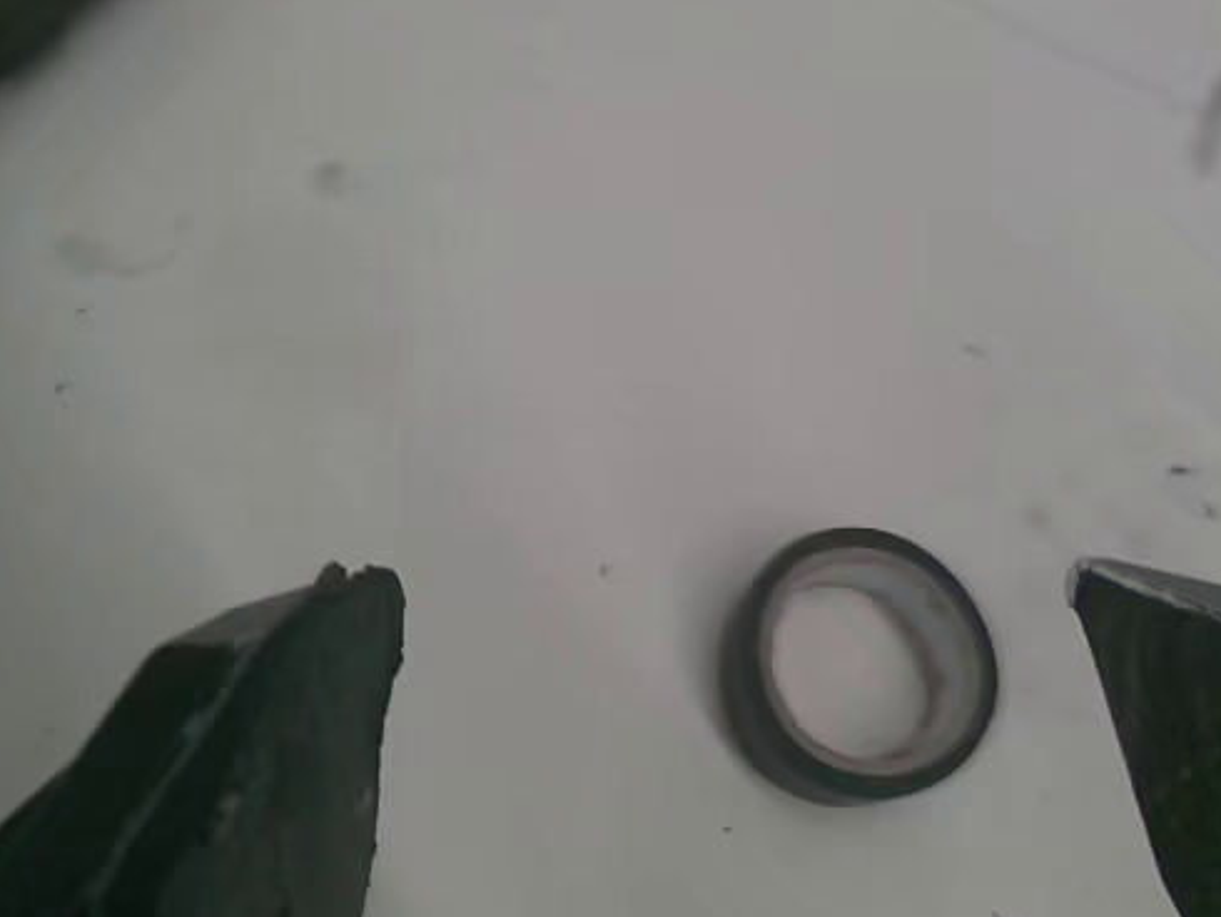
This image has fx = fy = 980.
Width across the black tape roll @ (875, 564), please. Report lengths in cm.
Roughly 5.1 centimeters.
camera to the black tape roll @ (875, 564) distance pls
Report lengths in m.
Roughly 0.190 meters.
